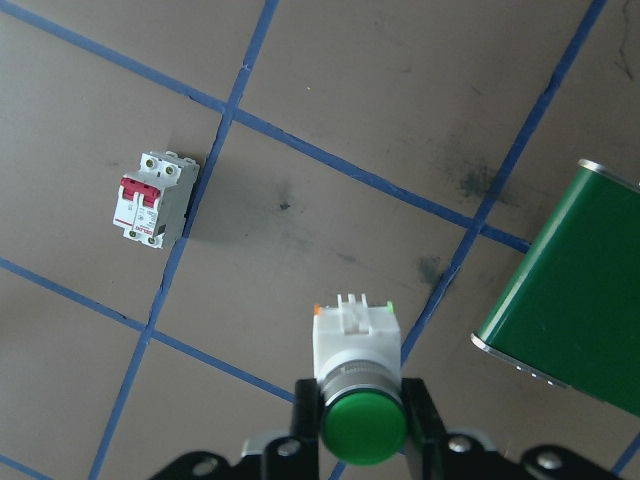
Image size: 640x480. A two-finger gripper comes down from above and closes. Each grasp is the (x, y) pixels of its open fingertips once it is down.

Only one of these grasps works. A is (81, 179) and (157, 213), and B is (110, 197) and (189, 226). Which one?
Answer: B

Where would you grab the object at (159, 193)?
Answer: [[112, 194], [191, 207]]

